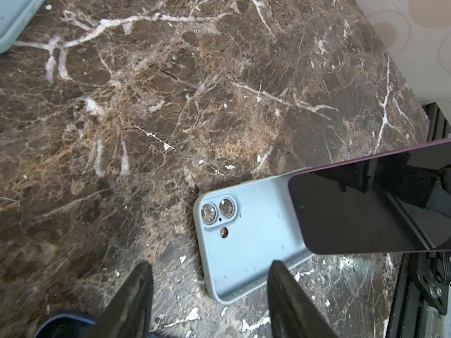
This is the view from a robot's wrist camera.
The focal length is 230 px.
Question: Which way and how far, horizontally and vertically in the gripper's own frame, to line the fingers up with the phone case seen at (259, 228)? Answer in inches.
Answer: 1.8 inches to the right; 2.6 inches down.

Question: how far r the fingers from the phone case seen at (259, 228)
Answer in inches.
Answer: Approximately 4.7 inches.

